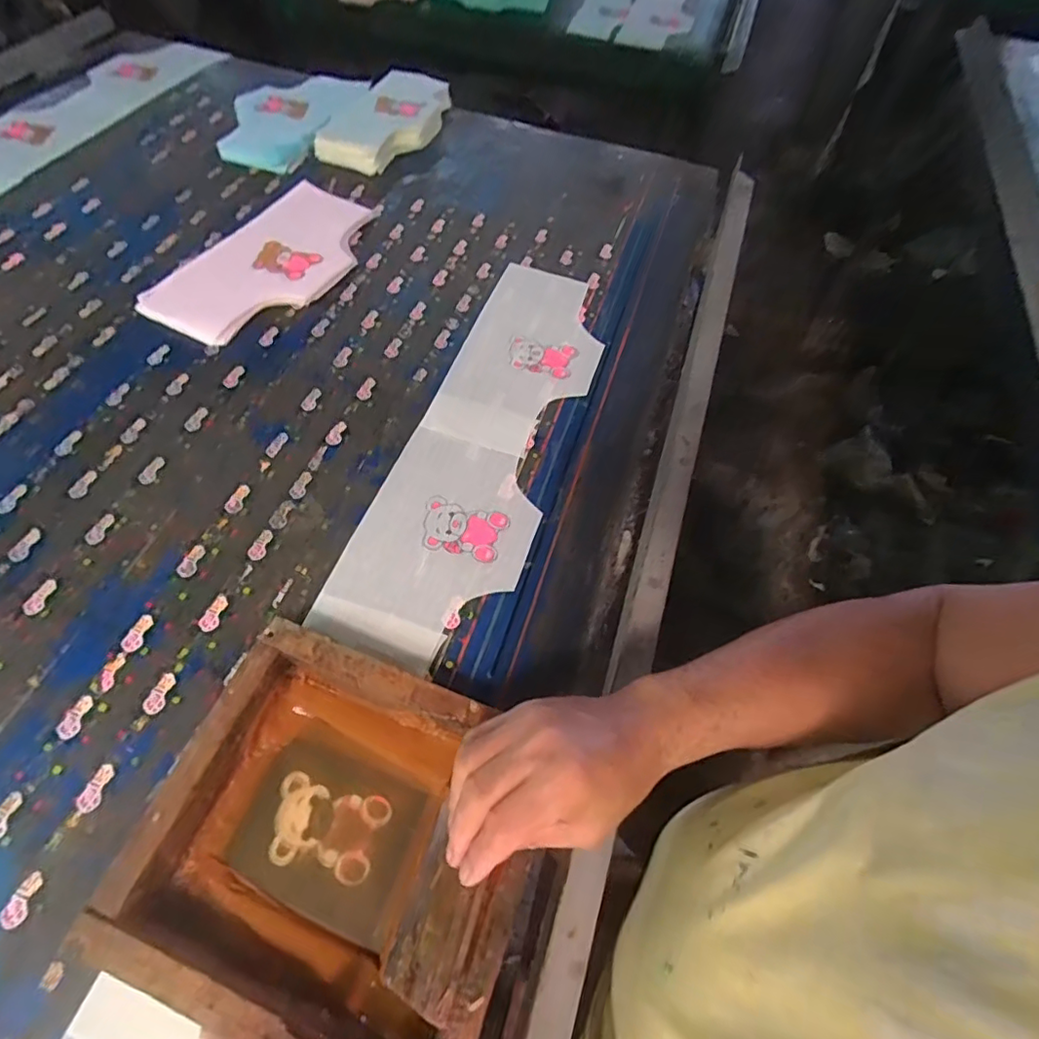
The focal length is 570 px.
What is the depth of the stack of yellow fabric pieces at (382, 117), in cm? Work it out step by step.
Edge pixels: (332, 165), (443, 81)
Physical size: about 23.7 cm
Size in the image = sqrt((443 - 332)^2 + (165 - 81)^2) = 139 px
Distance = focal length * physical size / size in the image = 570 * 23.7 / 139 = 97.2 cm
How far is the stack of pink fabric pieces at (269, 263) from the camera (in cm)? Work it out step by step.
Edge pixels: (177, 332), (359, 204)
Physical size: about 30.2 cm
Size in the image = sqrt((359 - 177)^2 + (332 - 204)^2) = 223 px
Distance = focal length * physical size / size in the image = 570 * 30.2 / 223 = 77.2 cm
